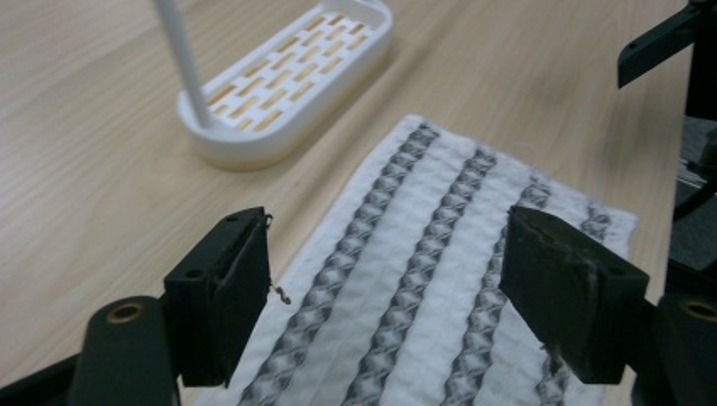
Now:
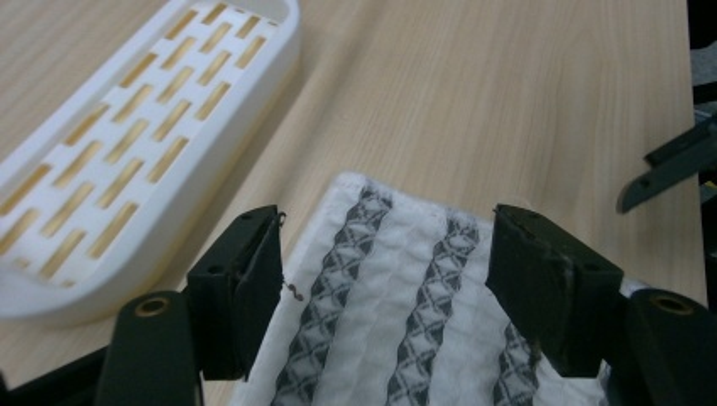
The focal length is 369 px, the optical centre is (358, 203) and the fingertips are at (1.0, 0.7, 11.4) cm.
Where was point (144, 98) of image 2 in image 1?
[290, 60]
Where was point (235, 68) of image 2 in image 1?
[346, 50]
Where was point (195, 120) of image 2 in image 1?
[319, 74]
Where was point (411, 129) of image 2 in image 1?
[459, 100]
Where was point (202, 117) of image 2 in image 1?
[323, 73]
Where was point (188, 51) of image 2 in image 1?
[318, 38]
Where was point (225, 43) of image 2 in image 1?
[341, 36]
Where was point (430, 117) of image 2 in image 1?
[473, 96]
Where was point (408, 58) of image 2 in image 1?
[461, 61]
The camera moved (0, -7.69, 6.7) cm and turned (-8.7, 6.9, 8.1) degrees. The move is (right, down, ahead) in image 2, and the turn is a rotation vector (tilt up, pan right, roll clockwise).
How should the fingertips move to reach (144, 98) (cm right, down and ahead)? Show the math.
In image 1: (290, 60)
Lens distortion: small
With the camera's turn undone = (290, 60) rotated by (8.7, -6.9, -8.1) degrees = (210, 1)
Disparity in y = 1 - 98 = -97 px
Pixels from centre = 1 - 203 = -202 px
Depth = (focal length * move down - pixels from centre * move ahead) / disparity = (369 * (-7.69) - (-202) * 6.7) / (-97) = (-2837.61 - (-1353.4)) / (-97) = -1484.21 / (-97) = 15.3 cm
Right of the camera = (x - centre x) * depth / focal length = (144 - 358) * 15.3 / 369 = -8.9 cm
Down from the camera = (y - centre y) * depth / focal length = (98 - 203) * 15.3 / 369 = -4.4 cm
Offset = (right, down, depth) - fingertips = (-8.9, -4.4, 15.3) - (1.0, 0.7, 11.4) = (-9.9, -5.1, 3.9) cm
Between the fingers? no
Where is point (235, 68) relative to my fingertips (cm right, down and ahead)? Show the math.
In image 1: (346, 50)
Lens distortion: small
With the camera's turn undone = (346, 50) rotated by (8.7, -6.9, -8.1) degrees = (271, -17)
Disparity in y = -17 - 68 = -85 px
Pixels from centre = -17 - 203 = -220 px
Depth = (focal length * move down - pixels from centre * move ahead) / disparity = (369 * (-7.69) - (-220) * 6.7) / (-85) = (-2837.61 - (-1474)) / (-85) = -1363.61 / (-85) = 16.0 cm
Right of the camera = (x - centre x) * depth / focal length = (235 - 358) * 16.0 / 369 = -5.3 cm
Down from the camera = (y - centre y) * depth / focal length = (68 - 203) * 16.0 / 369 = -5.9 cm
Offset = (right, down, depth) - fingertips = (-5.3, -5.9, 16.0) - (1.0, 0.7, 11.4) = (-6.3, -6.6, 4.6) cm
Between the fingers? no
